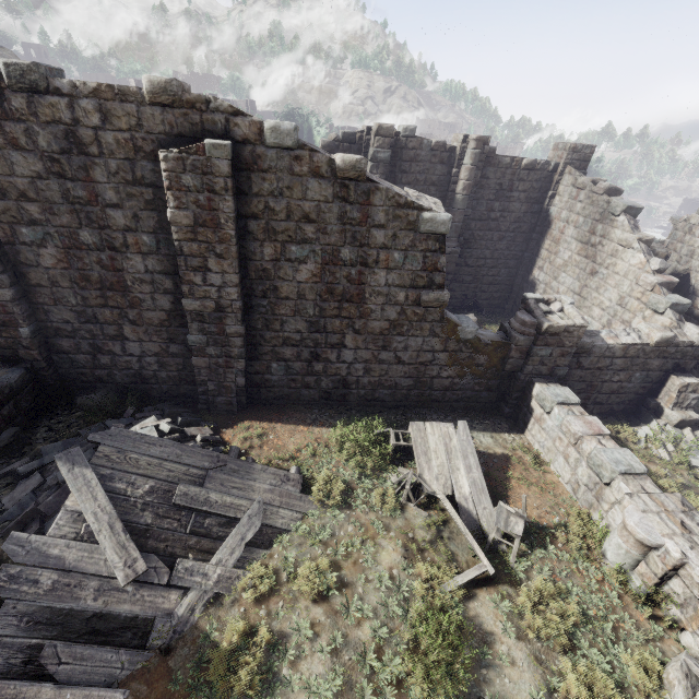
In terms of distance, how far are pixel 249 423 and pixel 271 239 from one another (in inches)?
196

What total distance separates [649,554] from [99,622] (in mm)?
9319

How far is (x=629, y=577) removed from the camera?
6777 millimetres

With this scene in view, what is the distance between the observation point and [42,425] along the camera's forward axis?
8.91 metres

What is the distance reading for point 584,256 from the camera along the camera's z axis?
582 inches

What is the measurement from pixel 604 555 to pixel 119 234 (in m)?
12.3

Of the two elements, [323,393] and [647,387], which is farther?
[647,387]

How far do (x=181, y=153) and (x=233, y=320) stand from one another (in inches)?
142

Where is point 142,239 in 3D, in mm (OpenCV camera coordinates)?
(-4606, -2443, 7777)

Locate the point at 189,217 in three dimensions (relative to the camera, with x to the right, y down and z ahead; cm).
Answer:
(-331, -273, 724)

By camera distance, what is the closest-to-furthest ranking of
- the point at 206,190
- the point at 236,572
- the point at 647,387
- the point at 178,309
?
the point at 236,572, the point at 206,190, the point at 178,309, the point at 647,387

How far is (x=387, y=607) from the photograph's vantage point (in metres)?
6.00

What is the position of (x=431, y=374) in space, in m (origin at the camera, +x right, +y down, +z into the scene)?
(2.49, 0.74, 10.55)

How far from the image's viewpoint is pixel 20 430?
27.1 feet

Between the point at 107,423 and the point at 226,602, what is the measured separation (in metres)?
5.24

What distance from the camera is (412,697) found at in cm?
498

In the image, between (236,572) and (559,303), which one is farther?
(559,303)

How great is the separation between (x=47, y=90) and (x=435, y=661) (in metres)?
11.6

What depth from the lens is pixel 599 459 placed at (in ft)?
25.7

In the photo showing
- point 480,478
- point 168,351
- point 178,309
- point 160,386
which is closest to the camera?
point 480,478

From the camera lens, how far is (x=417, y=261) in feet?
28.3

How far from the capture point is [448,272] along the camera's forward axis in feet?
60.8

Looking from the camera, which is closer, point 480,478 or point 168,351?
point 480,478
